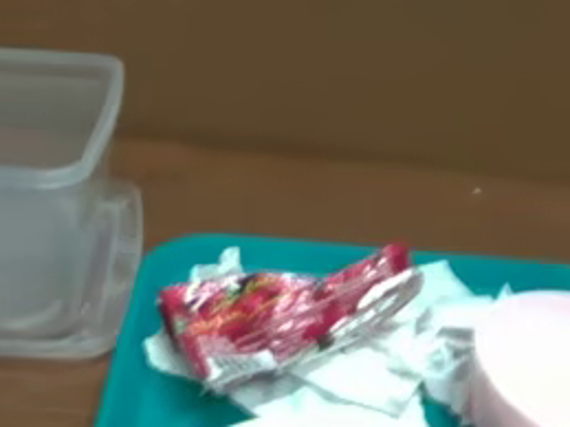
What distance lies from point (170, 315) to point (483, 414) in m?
0.15

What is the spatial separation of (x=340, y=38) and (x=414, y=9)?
2.33 inches

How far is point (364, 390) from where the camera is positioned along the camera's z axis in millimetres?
341

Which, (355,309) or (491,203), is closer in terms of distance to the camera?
(355,309)

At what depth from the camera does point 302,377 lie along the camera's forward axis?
343mm

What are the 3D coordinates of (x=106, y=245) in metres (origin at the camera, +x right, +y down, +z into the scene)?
(-0.114, 0.020, 0.446)

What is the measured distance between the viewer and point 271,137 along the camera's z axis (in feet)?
2.03

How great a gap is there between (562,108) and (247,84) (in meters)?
0.26

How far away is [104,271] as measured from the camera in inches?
16.48

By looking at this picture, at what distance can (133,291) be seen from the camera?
384 millimetres

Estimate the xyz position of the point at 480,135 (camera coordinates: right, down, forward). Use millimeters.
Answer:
(159, -64, 622)

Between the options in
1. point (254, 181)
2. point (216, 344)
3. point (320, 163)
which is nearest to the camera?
point (216, 344)

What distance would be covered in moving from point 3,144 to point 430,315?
0.997 ft

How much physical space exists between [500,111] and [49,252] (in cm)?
41.1

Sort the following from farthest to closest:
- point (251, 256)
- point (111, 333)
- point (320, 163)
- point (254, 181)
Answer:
1. point (320, 163)
2. point (254, 181)
3. point (251, 256)
4. point (111, 333)

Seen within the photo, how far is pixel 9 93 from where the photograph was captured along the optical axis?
46.0cm

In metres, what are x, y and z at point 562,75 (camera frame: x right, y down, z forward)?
(0.216, -0.108, 0.600)

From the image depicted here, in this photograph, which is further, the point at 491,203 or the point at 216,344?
the point at 491,203

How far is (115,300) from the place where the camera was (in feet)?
1.29

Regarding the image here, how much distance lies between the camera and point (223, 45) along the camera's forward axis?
57.8cm

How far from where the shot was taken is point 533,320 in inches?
14.09

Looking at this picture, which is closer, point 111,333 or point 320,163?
point 111,333

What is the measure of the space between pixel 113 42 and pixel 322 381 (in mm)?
356
